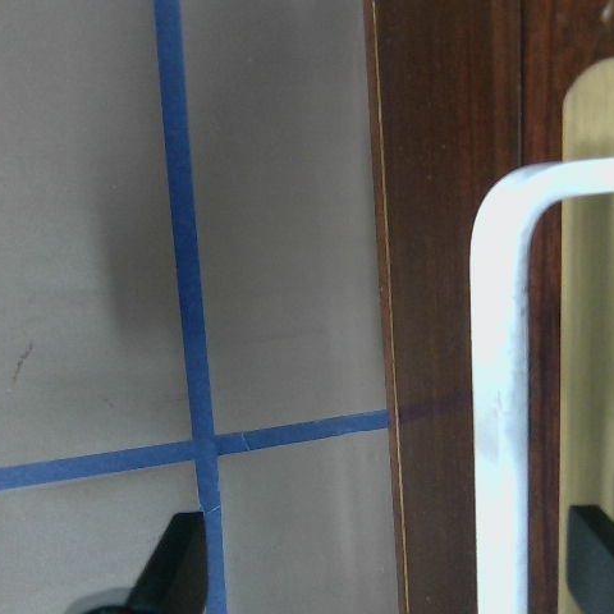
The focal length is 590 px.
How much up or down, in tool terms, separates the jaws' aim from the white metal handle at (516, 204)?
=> up: 8.3 centimeters
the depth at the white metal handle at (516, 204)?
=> 12.3 centimeters
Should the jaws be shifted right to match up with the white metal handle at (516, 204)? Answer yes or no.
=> yes
